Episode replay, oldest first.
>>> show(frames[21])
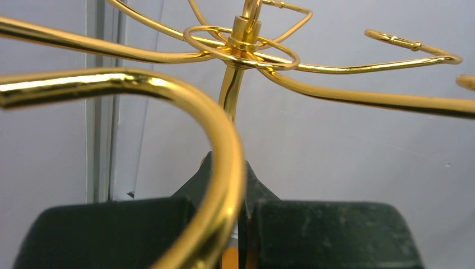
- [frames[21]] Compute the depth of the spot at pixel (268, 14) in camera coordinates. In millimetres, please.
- 278 mm
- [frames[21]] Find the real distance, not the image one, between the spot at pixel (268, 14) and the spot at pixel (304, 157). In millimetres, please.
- 200 mm
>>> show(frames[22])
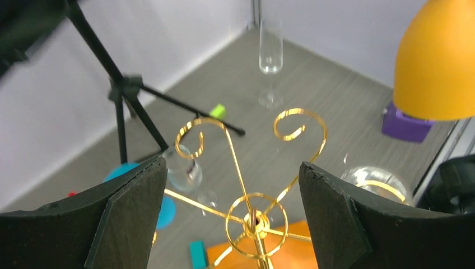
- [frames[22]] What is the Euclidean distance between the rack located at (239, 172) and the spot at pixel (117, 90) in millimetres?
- 324 mm
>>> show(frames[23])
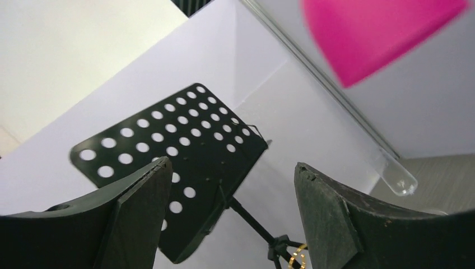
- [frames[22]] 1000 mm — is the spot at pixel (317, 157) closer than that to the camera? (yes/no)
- Yes
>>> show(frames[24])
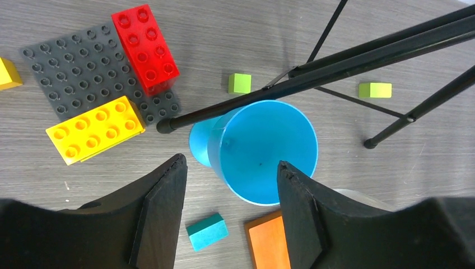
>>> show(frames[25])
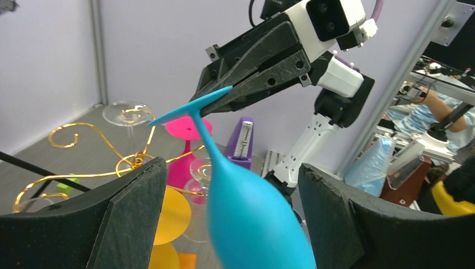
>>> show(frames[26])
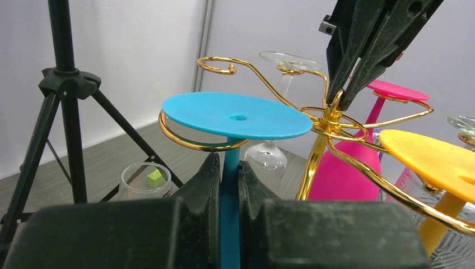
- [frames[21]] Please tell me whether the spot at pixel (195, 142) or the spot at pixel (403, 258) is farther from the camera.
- The spot at pixel (195, 142)
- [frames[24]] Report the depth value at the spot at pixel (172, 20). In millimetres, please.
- 310 mm
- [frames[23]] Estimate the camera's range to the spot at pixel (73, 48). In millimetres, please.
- 874 mm
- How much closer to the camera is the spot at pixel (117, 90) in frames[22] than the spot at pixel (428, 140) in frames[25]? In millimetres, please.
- 775 mm
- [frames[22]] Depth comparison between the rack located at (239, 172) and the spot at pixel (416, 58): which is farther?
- The rack located at (239, 172)
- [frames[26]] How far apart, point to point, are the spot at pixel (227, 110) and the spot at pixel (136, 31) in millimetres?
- 625 mm
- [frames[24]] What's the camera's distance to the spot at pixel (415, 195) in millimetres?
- 495 mm
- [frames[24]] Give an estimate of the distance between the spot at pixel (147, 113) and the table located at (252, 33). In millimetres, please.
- 186 mm
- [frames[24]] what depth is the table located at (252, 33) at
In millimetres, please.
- 350 mm
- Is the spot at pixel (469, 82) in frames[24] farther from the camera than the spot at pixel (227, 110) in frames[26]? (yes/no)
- Yes
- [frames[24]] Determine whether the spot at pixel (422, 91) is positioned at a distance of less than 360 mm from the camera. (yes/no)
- No
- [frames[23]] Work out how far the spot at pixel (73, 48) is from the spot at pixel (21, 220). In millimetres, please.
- 1054 mm
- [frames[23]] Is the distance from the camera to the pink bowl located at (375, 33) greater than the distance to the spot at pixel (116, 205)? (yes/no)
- Yes
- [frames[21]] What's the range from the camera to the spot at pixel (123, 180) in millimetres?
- 403 mm
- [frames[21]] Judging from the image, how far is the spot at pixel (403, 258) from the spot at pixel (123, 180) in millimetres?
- 434 mm
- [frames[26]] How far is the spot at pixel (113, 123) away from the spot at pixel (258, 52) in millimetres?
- 504 mm
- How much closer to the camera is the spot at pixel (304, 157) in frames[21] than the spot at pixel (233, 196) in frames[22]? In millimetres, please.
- 210 mm
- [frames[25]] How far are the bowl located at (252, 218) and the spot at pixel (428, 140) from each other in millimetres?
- 1374 mm
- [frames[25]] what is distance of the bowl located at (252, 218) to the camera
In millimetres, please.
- 182 mm
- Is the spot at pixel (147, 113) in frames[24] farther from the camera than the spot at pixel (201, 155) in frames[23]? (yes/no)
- No
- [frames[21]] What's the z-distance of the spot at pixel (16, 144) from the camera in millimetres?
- 221 mm
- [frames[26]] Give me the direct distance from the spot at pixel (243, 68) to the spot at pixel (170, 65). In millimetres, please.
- 252 mm
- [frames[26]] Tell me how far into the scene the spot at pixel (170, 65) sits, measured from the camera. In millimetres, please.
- 793 mm
